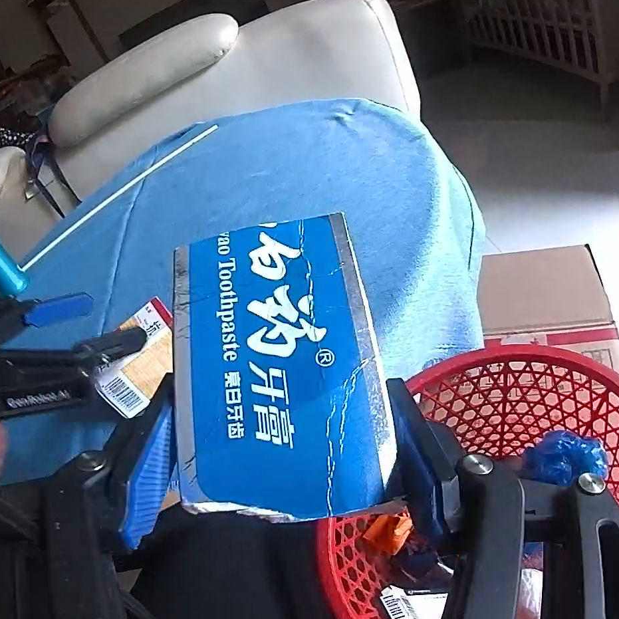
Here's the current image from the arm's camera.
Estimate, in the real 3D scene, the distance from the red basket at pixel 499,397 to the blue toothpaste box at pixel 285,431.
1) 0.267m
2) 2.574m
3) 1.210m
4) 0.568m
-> 1
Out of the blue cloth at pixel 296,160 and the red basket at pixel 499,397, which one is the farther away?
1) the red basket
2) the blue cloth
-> 2
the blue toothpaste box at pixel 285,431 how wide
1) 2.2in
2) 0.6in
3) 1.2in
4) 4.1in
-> 1
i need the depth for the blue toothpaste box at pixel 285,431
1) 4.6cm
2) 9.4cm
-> 2
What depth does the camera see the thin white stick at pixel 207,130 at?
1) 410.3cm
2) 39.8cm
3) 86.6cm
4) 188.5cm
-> 3
